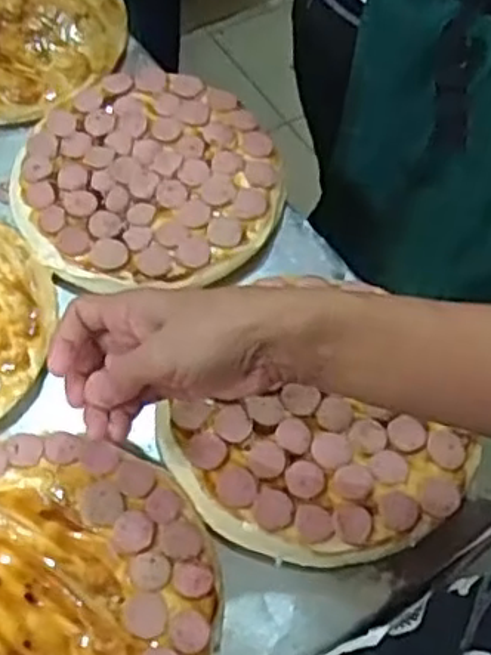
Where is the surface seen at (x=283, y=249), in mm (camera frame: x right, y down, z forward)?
(26, -57, 621)

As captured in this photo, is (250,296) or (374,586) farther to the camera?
(374,586)

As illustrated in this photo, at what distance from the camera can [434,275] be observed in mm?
963

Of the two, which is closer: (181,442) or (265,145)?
(181,442)

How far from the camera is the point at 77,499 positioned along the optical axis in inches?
19.14

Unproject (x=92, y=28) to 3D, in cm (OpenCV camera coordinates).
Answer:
(-13.0, -25.1, 71.0)

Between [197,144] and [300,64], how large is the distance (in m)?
0.26

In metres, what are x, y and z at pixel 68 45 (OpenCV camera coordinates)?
(-0.148, -0.234, 0.696)

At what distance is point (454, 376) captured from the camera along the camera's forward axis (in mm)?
418

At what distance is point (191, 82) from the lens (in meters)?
0.66

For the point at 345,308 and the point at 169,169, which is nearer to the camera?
the point at 345,308

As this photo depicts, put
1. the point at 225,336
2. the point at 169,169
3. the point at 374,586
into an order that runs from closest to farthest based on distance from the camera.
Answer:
the point at 225,336 → the point at 374,586 → the point at 169,169

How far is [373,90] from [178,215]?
10.04 inches

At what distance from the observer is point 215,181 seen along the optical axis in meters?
0.62

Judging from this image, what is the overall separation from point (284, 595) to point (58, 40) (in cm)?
48.3

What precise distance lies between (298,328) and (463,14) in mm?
337

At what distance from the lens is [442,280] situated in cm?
96.6

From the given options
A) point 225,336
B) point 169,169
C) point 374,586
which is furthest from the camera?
point 169,169

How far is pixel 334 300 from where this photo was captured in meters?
0.42

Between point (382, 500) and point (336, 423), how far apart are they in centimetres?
5.5

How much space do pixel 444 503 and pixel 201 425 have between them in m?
0.16

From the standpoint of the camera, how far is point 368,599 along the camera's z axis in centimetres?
49.5

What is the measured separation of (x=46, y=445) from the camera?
0.51 metres
